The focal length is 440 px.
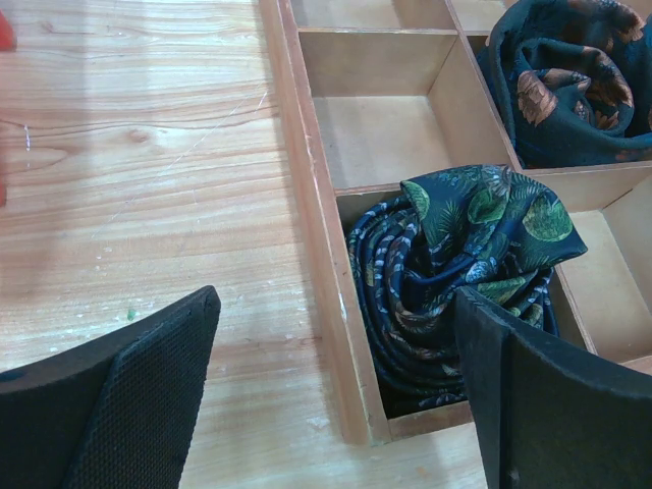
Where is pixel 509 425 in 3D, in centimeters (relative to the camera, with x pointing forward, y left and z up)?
(9.4, -4.1, -4.0)

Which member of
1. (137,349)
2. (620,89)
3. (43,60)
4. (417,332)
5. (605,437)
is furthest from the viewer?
(43,60)

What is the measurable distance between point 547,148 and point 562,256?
0.062 metres

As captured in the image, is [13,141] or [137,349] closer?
[137,349]

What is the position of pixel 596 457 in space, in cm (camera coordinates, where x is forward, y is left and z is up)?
(6.1, -4.0, -3.1)

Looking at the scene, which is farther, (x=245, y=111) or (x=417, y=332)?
(x=245, y=111)

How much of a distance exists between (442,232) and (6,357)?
0.169m

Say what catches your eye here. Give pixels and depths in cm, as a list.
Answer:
- wooden tray (309, 183): 17.6 cm

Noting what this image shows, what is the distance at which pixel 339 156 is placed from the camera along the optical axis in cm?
22.6

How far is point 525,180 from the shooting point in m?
0.152

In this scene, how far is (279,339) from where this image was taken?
18.8 centimetres

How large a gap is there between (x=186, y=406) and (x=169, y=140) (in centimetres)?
14.2

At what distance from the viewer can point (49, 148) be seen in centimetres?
21.0

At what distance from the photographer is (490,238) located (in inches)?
5.87

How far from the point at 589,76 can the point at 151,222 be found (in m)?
0.222

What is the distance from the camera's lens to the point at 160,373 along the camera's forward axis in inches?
4.19

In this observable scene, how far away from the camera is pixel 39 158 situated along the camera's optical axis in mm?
207

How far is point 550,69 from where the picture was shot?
0.207m
